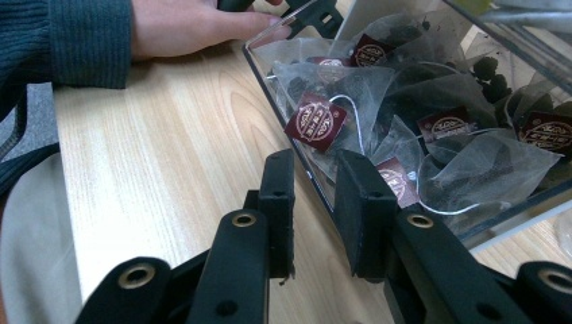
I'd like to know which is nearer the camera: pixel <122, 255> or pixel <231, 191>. pixel <122, 255>
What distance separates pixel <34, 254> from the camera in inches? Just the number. 7.9
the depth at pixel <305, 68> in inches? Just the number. 6.1
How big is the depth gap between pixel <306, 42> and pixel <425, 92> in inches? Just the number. 1.2
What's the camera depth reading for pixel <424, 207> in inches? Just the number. 4.5
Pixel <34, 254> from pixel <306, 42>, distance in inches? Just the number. 9.0
